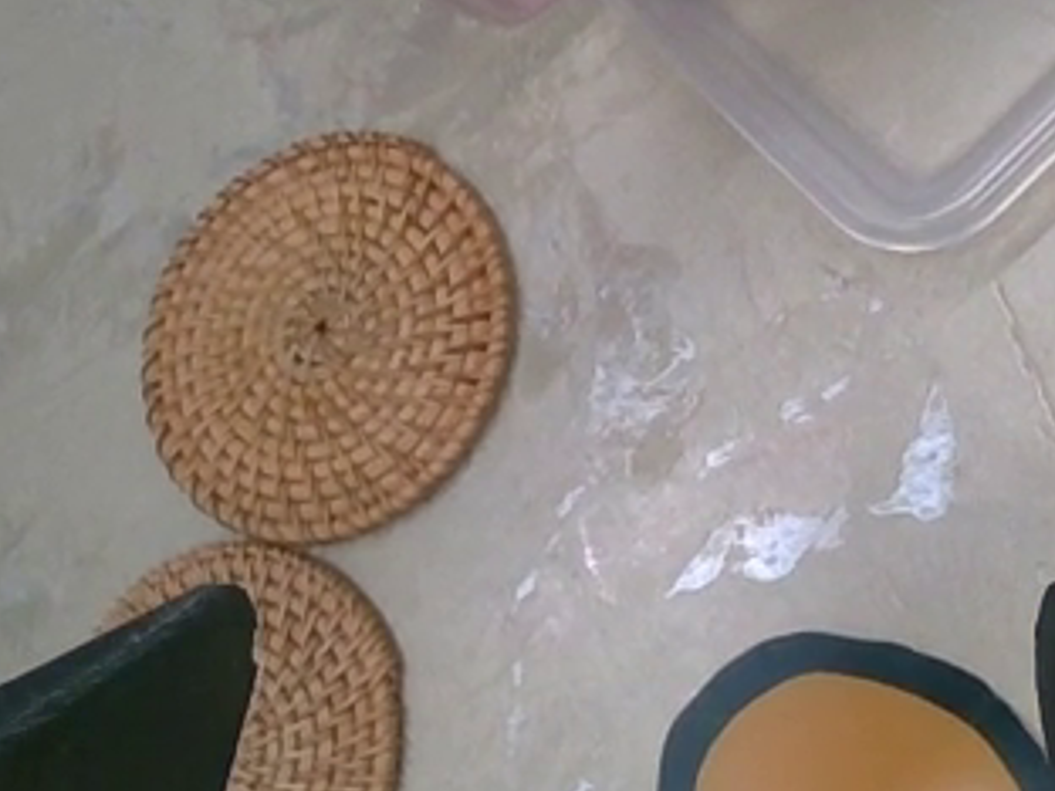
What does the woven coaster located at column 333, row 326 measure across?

4.2 in

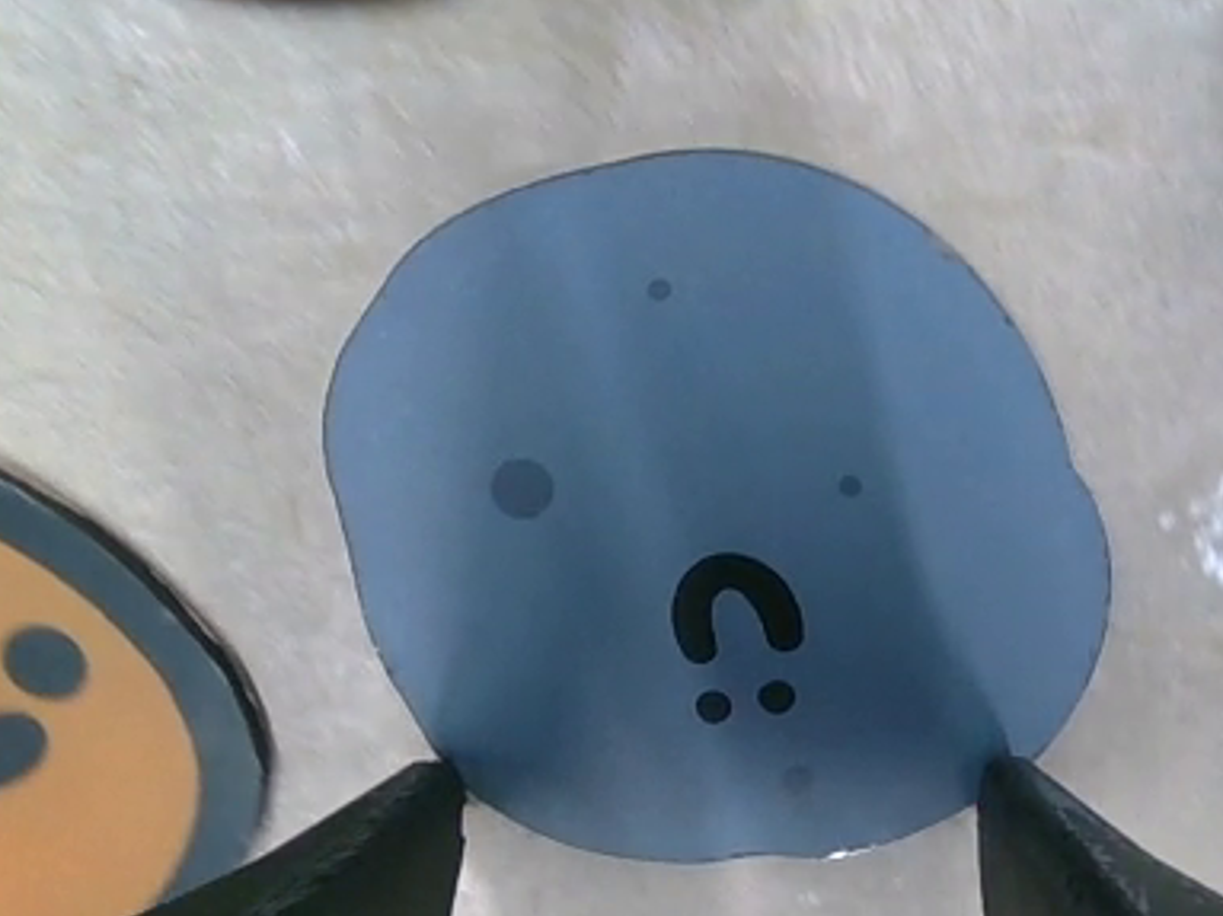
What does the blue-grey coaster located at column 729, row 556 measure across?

3.2 in

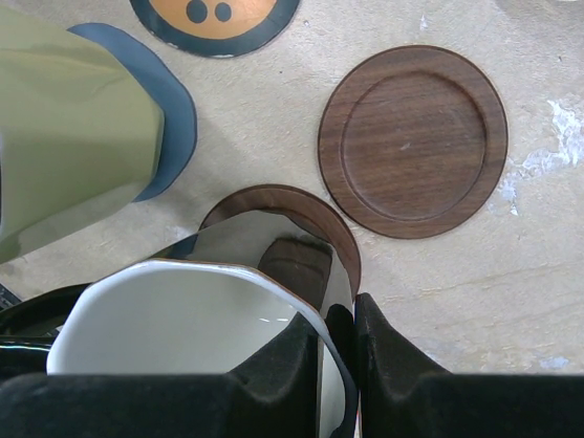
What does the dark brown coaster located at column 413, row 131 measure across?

3.5 in

